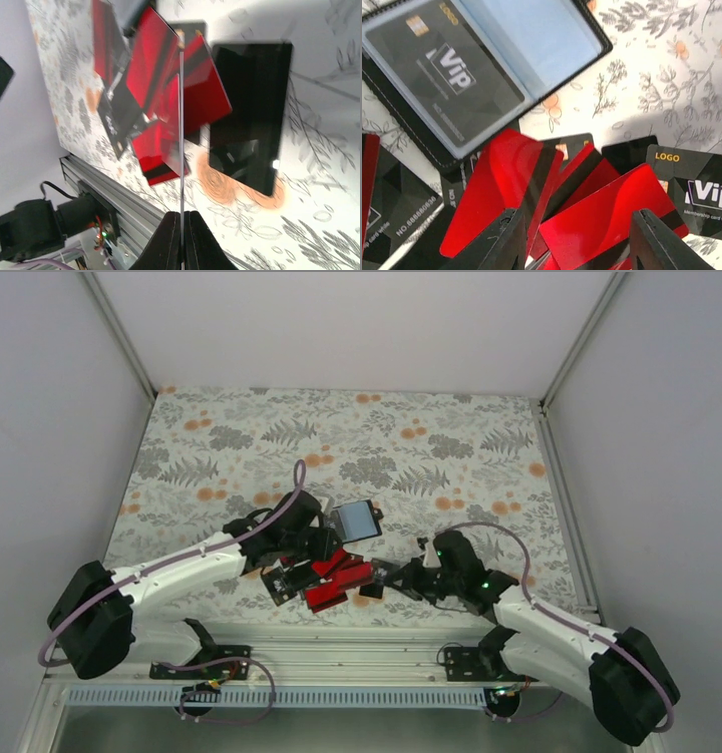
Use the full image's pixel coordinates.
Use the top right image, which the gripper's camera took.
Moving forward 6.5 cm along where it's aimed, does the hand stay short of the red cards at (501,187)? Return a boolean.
true

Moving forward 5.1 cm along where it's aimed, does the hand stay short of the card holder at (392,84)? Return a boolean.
true

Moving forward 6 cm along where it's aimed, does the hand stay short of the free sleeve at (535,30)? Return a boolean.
true

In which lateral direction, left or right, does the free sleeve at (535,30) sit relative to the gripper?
left

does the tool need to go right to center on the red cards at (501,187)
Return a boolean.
false

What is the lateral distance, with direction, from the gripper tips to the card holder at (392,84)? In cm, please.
10.9 left

